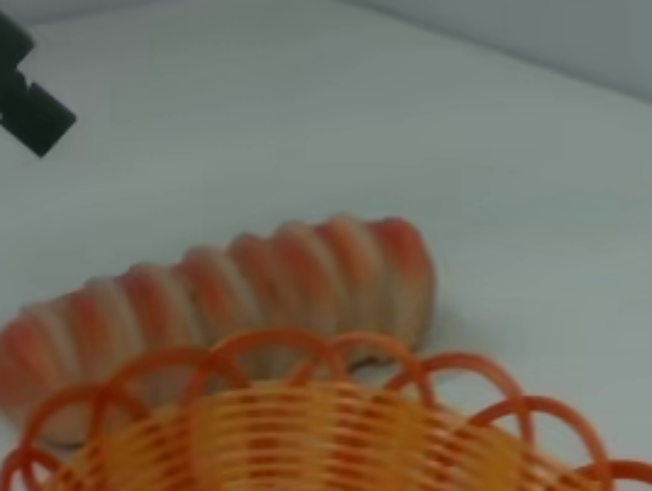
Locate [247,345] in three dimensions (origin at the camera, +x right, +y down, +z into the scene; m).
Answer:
(-0.022, 0.029, 0.421)

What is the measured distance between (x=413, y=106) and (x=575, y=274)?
0.686 ft

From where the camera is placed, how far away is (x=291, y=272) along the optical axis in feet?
1.480

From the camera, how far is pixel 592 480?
34.5cm

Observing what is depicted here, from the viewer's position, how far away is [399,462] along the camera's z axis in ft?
1.248

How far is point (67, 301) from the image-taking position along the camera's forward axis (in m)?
0.430

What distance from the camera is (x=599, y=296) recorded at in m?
0.505

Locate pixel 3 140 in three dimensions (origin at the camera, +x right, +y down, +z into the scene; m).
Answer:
(-0.154, -0.050, 0.710)

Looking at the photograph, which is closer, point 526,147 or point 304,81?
point 526,147

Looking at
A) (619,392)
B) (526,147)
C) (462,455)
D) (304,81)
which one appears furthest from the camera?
(304,81)

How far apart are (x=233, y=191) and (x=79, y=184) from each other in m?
0.073

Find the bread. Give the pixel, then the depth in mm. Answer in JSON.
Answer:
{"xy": [208, 301], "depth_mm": 435}

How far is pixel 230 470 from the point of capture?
38.4 centimetres

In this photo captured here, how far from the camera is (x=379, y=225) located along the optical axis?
47.4 cm

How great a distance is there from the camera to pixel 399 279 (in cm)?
46.0

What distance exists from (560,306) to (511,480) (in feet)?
0.491

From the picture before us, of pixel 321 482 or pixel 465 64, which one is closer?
pixel 321 482

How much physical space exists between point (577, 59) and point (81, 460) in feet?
1.418
